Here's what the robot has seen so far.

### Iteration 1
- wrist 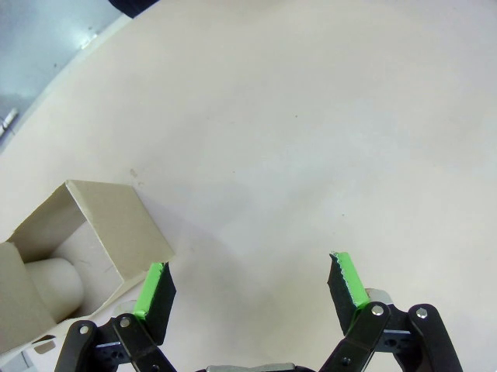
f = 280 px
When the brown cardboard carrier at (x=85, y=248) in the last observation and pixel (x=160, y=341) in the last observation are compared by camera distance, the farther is the brown cardboard carrier at (x=85, y=248) in the last observation.

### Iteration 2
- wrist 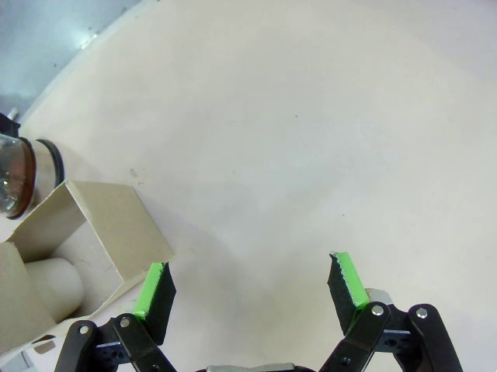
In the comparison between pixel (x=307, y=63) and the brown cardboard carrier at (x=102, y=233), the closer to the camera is the brown cardboard carrier at (x=102, y=233).

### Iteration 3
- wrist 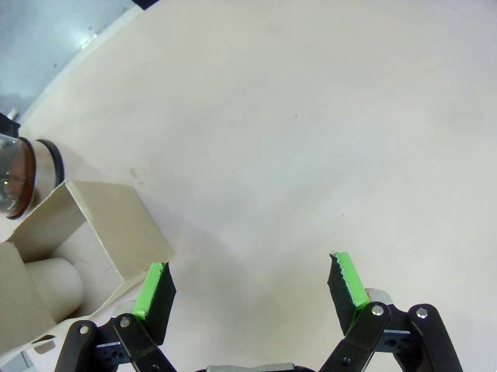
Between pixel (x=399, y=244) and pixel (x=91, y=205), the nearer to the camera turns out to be pixel (x=91, y=205).
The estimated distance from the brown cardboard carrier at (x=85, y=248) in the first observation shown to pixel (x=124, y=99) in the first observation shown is 16.4 cm.
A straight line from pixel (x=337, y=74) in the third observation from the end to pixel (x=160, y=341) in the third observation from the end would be 25.2 cm long.
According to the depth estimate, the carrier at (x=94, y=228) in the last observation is 16.6 cm from the camera.
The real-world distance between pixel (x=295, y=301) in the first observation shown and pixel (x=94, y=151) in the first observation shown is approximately 25.1 cm.
